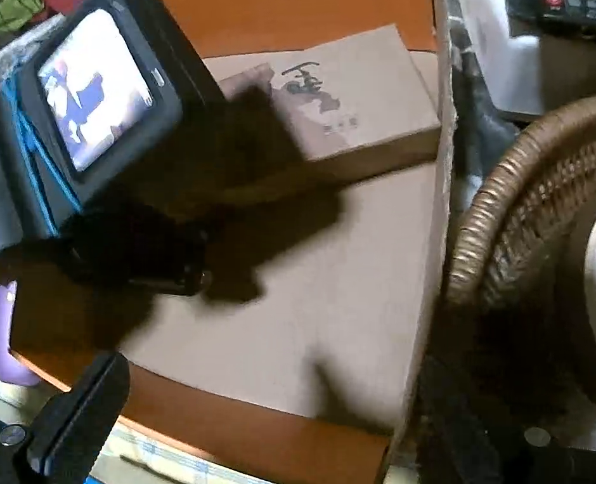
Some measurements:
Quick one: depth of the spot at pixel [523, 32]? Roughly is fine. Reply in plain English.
Depth: 164 millimeters.
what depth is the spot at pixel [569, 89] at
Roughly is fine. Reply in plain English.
The camera is 182 millimeters from the spot at pixel [569, 89].
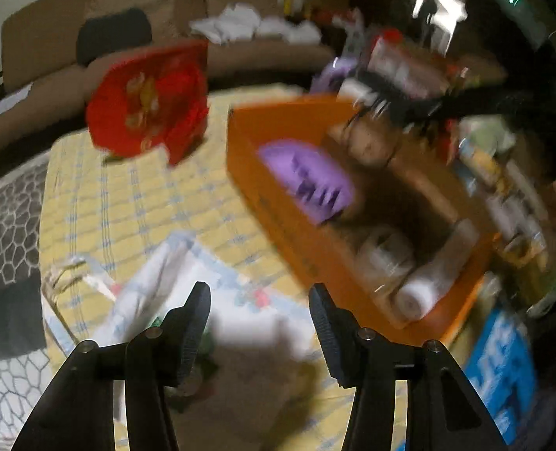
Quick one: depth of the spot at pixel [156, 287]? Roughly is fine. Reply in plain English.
Depth: 168 millimeters.
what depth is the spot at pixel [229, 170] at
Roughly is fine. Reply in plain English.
The camera is 298 millimeters from the spot at pixel [229, 170].
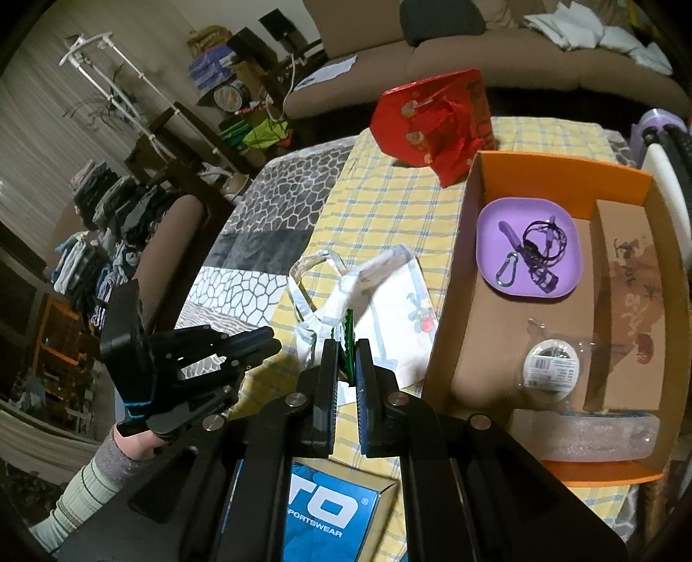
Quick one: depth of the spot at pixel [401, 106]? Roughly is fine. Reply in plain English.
Depth: 311 millimeters.
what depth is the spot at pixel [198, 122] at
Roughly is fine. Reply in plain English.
The camera is 1116 millimeters from the spot at pixel [198, 122].
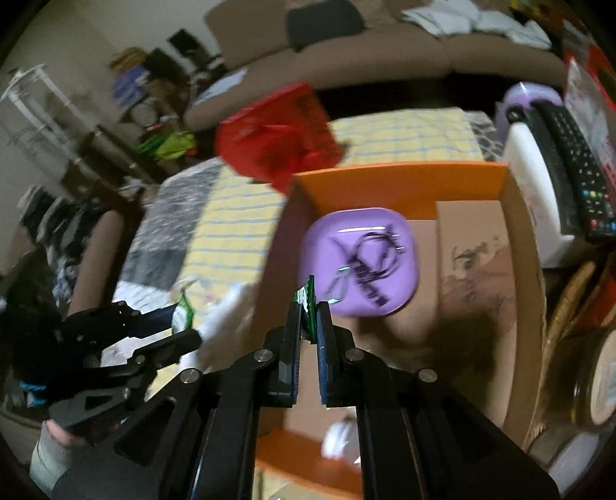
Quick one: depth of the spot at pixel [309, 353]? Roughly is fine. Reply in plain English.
Depth: 256 millimeters.
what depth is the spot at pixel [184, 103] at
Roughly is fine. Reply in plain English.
The camera is 957 millimeters from the spot at pixel [184, 103].
